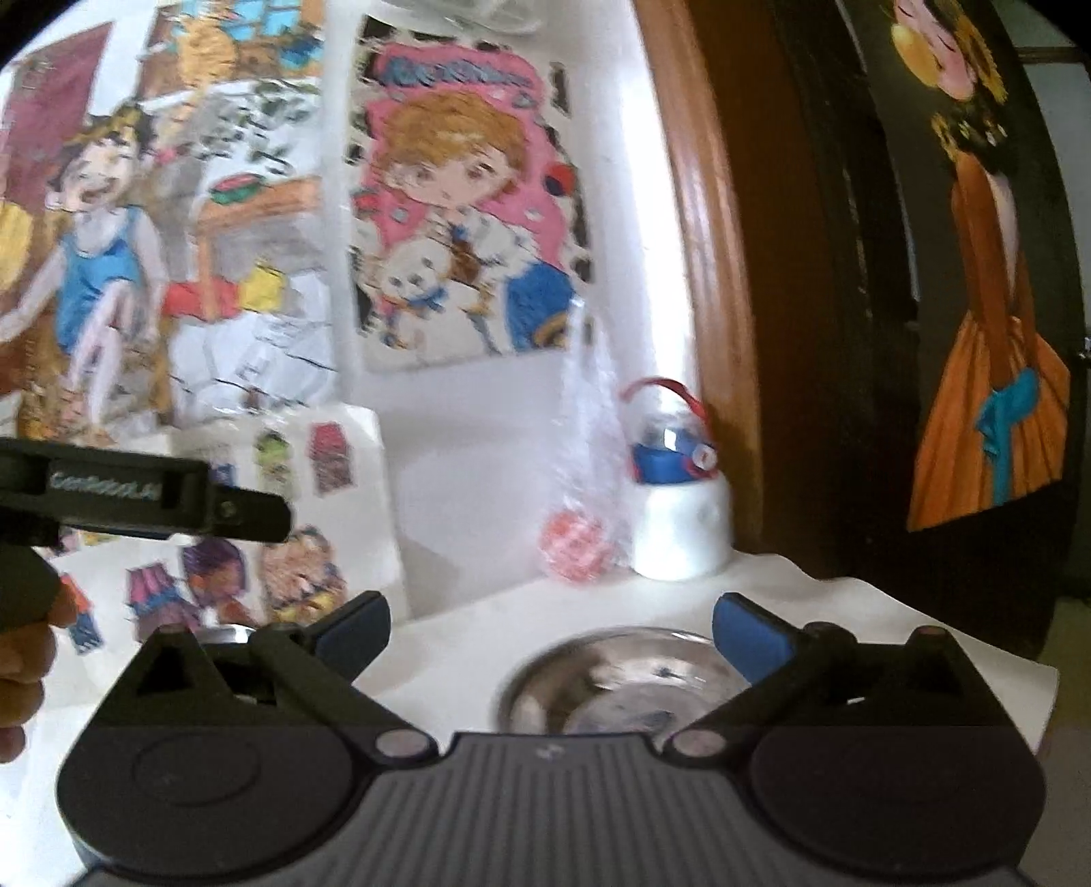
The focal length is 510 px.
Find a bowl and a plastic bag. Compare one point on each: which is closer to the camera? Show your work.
Bowl: at (653, 681), depth ~ 33.0 cm
Plastic bag: at (585, 534), depth ~ 49.5 cm
Compare the depths: 33.0 < 49.5
Answer: bowl
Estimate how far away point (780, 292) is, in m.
0.501
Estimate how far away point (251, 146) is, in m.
0.332
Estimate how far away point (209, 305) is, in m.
0.349
